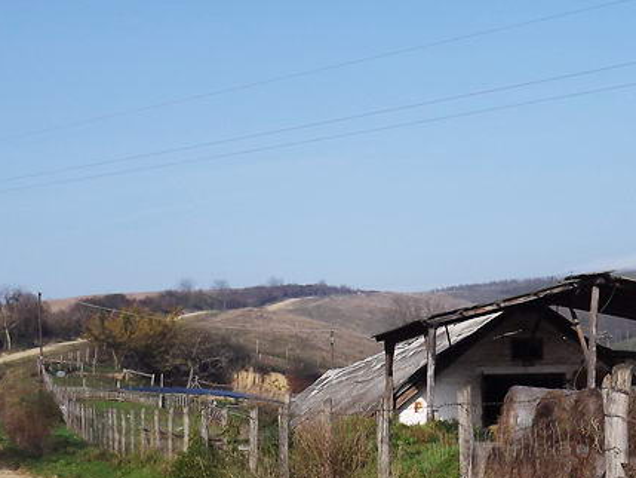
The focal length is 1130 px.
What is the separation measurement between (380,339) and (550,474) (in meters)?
14.1

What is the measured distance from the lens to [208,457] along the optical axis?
19.7 metres

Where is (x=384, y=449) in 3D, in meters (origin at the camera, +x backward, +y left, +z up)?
(-12.99, -0.77, -2.42)

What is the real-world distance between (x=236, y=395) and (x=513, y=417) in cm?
3342

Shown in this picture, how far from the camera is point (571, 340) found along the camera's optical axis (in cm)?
3185

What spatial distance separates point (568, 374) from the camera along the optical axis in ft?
102

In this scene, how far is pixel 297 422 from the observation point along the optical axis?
55.1 feet

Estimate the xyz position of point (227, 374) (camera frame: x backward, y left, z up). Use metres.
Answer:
(-77.62, 6.20, -9.32)

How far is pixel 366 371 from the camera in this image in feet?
125

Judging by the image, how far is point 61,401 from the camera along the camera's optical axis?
47.2 m

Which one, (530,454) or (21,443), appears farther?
(21,443)

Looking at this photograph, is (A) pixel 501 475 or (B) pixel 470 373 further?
(B) pixel 470 373

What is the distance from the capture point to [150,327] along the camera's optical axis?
77.7 m

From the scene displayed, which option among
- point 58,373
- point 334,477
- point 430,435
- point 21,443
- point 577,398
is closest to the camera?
point 334,477

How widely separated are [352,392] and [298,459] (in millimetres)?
21874

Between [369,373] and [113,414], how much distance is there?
9876 millimetres

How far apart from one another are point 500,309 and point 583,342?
2240 millimetres

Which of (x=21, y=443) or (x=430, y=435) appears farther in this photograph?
(x=21, y=443)

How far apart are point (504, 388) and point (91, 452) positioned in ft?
39.0

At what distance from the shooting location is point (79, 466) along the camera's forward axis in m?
29.8

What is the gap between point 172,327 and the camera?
79.0 m

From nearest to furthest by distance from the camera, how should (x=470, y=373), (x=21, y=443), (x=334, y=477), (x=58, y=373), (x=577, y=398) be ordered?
1. (x=334, y=477)
2. (x=577, y=398)
3. (x=470, y=373)
4. (x=21, y=443)
5. (x=58, y=373)

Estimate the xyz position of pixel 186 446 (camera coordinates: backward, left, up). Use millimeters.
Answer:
(-21870, 2555, -4009)
